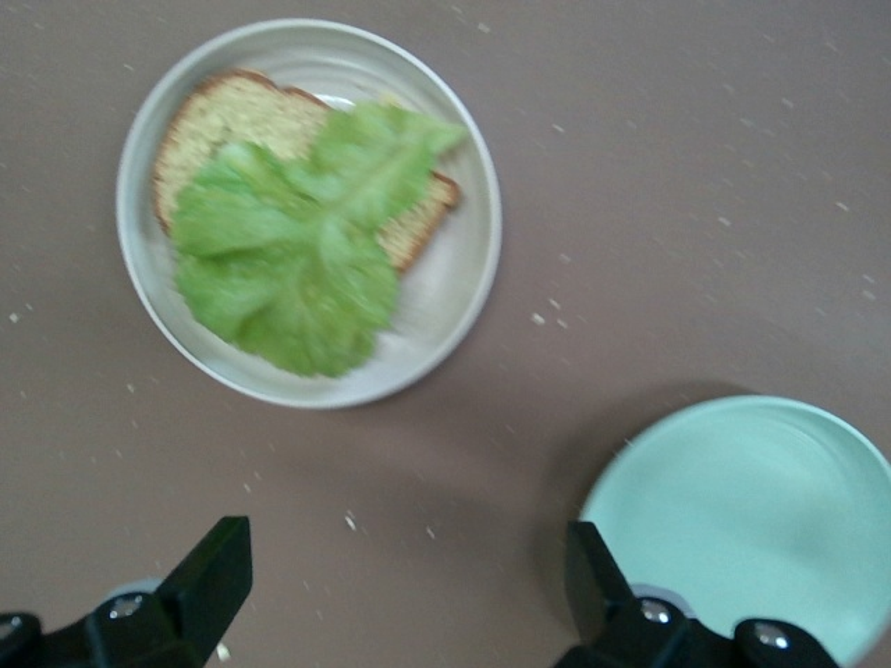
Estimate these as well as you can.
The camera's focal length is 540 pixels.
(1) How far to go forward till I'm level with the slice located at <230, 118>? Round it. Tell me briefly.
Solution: 5 inches or so.
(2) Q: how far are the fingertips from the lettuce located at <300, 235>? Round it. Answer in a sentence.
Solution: Distance is 7 inches.
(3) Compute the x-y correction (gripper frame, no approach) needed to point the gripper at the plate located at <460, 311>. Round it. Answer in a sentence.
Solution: It's 1 inch right and 2 inches up in the gripper's frame.
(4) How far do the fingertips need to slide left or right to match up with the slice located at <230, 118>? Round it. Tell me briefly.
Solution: Around 4 inches left.
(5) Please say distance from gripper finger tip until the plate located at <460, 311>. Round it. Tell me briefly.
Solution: 6 inches from the fingertips.
